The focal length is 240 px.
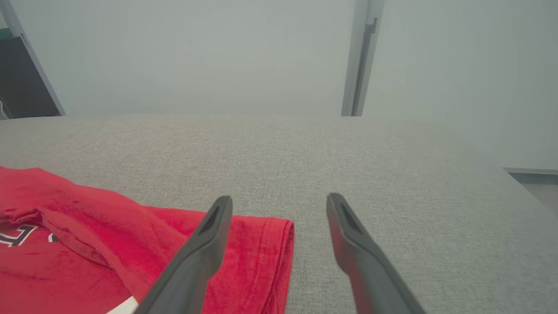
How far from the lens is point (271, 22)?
26.21 inches

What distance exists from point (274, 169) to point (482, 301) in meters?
0.223

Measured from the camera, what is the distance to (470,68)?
0.685 meters

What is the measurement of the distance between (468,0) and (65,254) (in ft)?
2.938

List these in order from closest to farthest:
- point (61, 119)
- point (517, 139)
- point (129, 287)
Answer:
point (129, 287), point (61, 119), point (517, 139)

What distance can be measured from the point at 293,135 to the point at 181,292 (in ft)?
1.079

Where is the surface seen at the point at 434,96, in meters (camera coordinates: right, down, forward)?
(0.463, -0.178, 0.733)

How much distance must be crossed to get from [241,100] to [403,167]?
0.586 meters

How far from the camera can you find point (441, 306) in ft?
0.538

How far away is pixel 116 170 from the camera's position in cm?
29.1

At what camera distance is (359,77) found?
0.723 m

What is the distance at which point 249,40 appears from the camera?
693 millimetres

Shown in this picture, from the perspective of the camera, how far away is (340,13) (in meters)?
0.645

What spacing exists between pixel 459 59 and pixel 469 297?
0.720m

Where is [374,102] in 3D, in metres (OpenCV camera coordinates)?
(0.290, -0.166, 0.756)

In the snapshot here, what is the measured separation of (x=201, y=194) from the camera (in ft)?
0.828

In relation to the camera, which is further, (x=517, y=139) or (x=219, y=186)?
(x=517, y=139)

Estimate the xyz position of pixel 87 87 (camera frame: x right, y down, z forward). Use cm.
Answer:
(-63.4, -23.1, 80.0)

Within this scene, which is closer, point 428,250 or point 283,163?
point 428,250

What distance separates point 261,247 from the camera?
0.574ft

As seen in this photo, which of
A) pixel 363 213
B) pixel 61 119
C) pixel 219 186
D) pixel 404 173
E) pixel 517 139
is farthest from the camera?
pixel 517 139

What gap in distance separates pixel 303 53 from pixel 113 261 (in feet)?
2.211

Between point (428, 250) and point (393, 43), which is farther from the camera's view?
point (393, 43)
